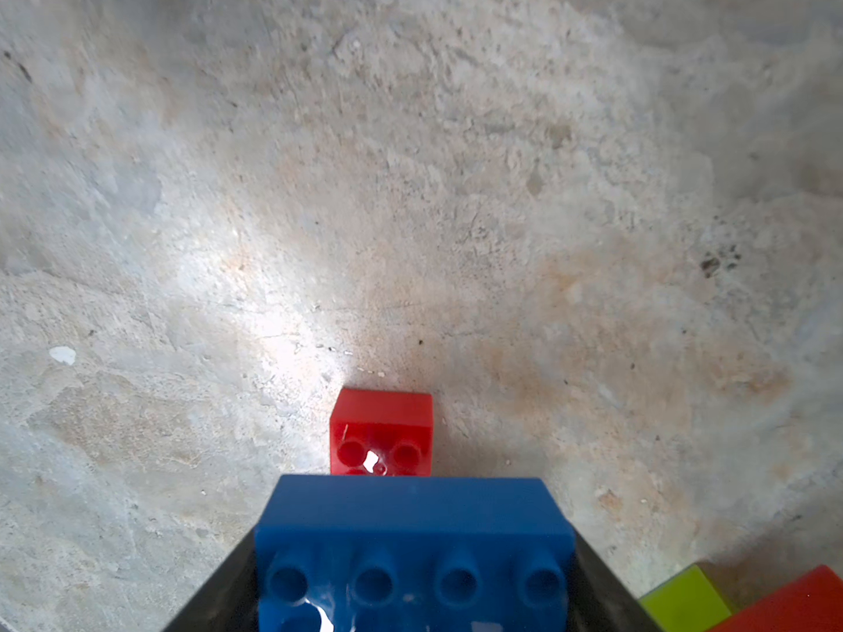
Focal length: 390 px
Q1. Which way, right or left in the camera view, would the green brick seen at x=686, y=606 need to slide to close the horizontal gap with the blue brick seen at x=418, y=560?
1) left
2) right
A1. 1

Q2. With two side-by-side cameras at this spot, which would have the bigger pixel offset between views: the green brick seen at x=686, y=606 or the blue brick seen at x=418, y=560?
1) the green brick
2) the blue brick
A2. 2

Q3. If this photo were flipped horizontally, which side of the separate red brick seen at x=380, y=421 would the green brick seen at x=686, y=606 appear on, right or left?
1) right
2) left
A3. 2

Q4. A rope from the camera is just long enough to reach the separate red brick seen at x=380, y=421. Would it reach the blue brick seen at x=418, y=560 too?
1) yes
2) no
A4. 1

